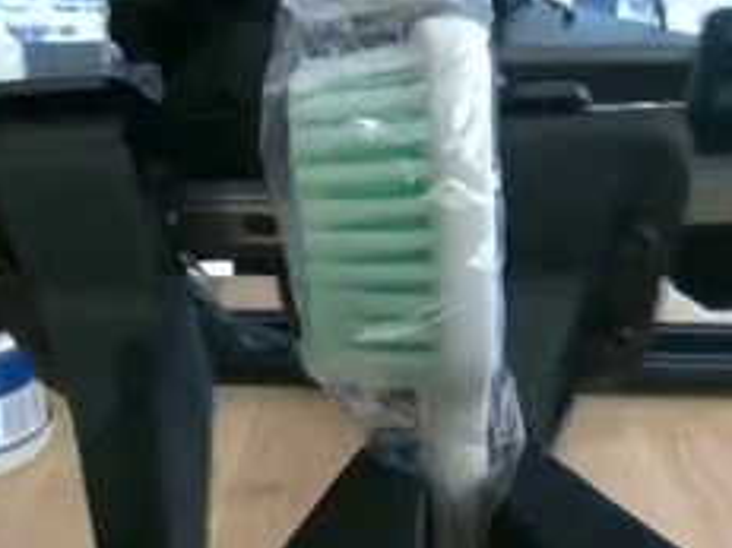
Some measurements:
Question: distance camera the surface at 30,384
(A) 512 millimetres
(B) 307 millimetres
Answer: (A)

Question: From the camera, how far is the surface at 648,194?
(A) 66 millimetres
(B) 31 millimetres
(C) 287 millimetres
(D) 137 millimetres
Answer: (D)

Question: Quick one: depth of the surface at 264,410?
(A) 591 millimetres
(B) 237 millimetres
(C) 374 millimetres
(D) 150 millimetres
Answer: (A)

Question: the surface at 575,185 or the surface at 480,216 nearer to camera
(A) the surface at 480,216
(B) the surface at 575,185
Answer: (A)

